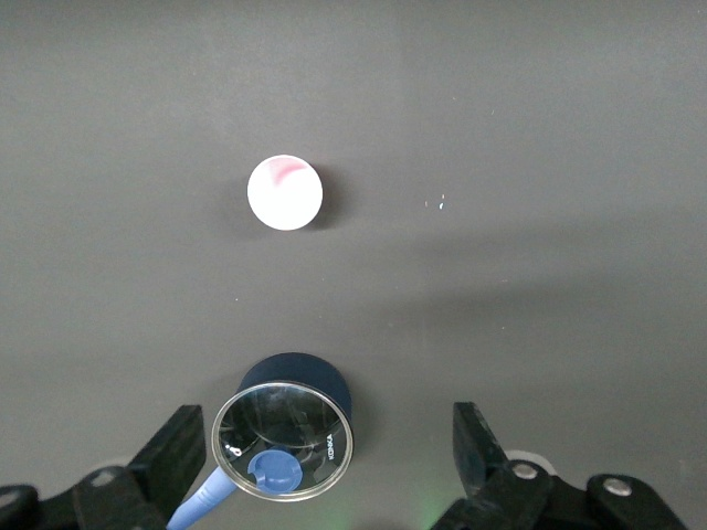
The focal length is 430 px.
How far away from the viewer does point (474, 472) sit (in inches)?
4.90

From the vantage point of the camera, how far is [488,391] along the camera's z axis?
586mm

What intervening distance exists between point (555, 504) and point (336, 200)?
17.53 inches

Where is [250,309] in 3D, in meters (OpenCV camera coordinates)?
(-0.139, 0.052, 0.557)

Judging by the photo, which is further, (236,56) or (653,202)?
(653,202)

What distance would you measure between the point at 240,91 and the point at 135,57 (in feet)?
0.40

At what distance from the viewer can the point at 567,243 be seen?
1.729 feet

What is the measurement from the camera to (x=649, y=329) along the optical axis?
0.56m

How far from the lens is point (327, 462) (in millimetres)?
529

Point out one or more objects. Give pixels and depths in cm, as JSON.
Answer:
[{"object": "cup", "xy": [285, 193], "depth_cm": 45.3}]

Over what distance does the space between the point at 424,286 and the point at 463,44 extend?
0.28 m

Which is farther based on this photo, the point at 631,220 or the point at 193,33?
the point at 631,220

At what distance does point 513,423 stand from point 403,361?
18.4 centimetres

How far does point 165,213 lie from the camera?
0.52 meters

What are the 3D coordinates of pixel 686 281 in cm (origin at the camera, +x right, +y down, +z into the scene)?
(41.8, 1.4, 53.8)

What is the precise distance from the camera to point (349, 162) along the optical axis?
504 millimetres

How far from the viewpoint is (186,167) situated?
1.666 feet

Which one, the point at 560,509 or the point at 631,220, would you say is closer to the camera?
the point at 560,509
